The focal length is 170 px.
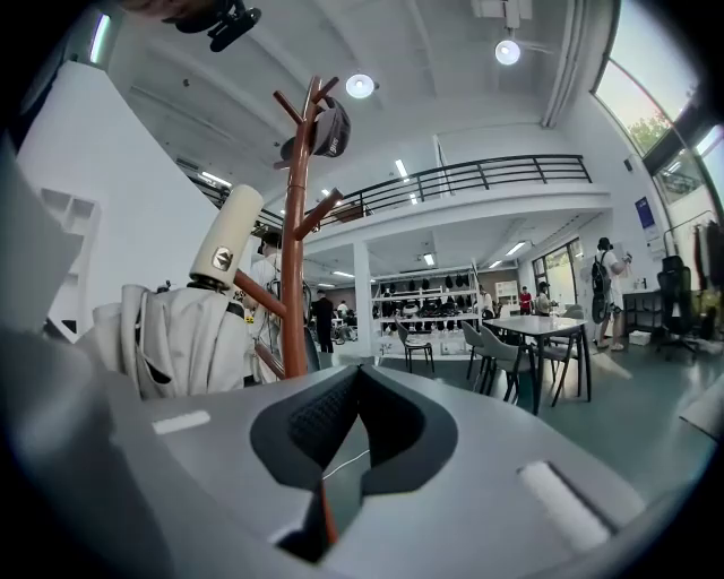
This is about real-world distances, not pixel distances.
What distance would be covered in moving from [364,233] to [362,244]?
24.1 cm

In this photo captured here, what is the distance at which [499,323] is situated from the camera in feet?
5.381

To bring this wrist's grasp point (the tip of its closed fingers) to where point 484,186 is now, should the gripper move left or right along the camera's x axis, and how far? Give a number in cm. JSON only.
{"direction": "right", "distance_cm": 230.9}

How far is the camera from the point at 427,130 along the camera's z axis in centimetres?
311.3

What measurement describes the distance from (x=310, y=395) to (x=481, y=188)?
3.910 meters

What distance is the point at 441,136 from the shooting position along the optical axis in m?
3.220

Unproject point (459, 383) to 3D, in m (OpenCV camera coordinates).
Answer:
(1.211, 1.242, 1.801)

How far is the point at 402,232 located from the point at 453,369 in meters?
2.520

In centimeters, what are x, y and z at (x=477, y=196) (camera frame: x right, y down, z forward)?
(197.0, -152.2, 242.2)

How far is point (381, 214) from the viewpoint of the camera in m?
3.206

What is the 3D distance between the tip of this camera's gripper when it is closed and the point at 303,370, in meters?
0.161

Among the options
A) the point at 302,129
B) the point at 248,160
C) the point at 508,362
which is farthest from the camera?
the point at 248,160

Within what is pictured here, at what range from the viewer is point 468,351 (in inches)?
120.67

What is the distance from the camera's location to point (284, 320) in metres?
0.225

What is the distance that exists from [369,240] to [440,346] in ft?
8.869

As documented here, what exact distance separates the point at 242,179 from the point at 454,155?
20.743 feet

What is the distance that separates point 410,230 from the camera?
9.927 feet

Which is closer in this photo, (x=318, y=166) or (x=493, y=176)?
(x=493, y=176)

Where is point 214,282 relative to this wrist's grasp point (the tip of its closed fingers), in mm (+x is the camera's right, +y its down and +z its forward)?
(-98, -55, -8)

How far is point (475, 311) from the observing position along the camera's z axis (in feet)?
8.852

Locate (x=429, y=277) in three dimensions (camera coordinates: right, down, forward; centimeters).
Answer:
(131.5, -14.3, 326.9)

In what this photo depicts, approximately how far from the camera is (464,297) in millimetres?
2921

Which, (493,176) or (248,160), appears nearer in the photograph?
(493,176)

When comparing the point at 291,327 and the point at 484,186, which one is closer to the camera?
the point at 291,327

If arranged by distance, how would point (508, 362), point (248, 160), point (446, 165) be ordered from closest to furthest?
point (508, 362), point (446, 165), point (248, 160)

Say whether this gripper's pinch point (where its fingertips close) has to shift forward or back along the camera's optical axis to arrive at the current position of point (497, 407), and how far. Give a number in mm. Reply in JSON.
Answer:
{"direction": "back", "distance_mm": 57}

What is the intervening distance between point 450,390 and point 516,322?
7.424ft
